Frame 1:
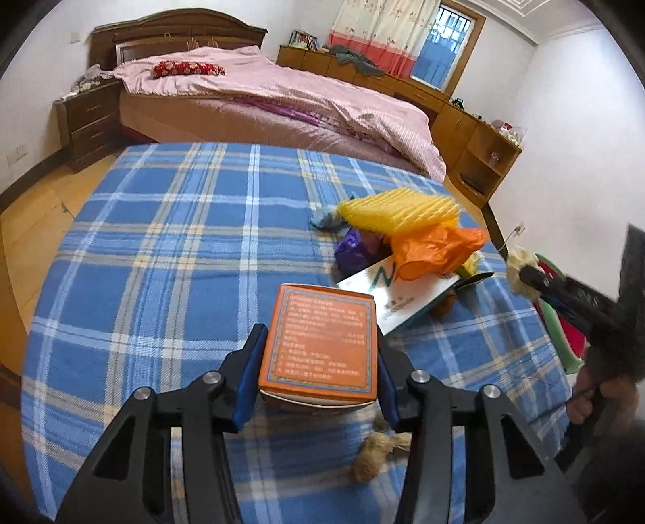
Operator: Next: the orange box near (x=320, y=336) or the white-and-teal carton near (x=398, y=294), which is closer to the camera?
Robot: The orange box
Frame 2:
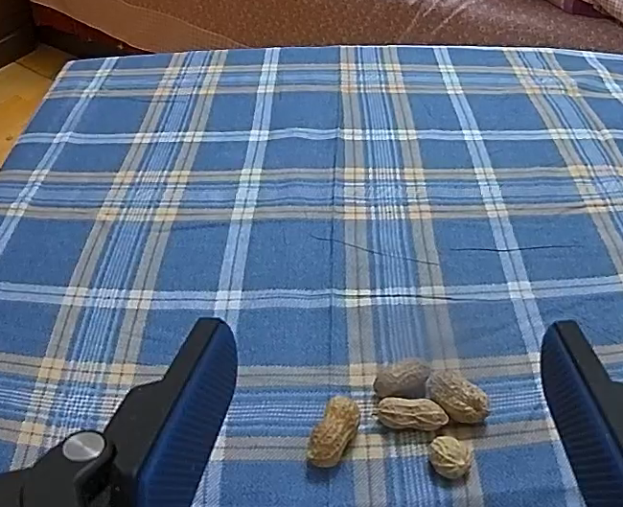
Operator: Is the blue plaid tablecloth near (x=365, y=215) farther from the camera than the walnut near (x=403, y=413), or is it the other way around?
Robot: The blue plaid tablecloth
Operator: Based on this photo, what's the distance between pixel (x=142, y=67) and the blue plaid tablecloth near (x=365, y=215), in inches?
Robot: 11 in
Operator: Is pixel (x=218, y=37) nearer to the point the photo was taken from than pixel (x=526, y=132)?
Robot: No
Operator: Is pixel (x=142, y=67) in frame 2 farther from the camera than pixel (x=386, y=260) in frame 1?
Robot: Yes
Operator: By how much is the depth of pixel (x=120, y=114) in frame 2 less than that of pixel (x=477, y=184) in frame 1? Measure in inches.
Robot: 70 in
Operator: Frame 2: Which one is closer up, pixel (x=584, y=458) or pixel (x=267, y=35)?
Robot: Pixel (x=584, y=458)
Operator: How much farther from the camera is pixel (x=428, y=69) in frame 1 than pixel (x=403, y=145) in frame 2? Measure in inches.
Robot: 75 in
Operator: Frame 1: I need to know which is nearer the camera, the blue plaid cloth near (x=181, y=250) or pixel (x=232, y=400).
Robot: Pixel (x=232, y=400)
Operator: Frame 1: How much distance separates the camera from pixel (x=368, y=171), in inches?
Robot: 14 in
